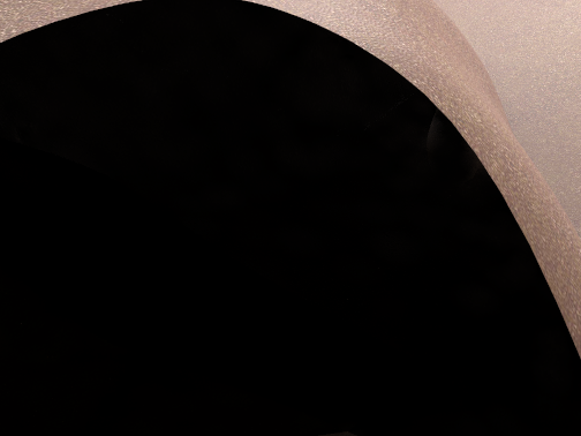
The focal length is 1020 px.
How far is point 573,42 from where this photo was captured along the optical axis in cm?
145

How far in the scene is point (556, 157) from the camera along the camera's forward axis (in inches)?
48.8

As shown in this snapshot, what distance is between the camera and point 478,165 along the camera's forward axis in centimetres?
124

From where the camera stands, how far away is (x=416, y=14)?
1.05 m

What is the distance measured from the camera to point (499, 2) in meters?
1.58

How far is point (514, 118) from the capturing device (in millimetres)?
1311

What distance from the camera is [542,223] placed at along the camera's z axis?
894mm
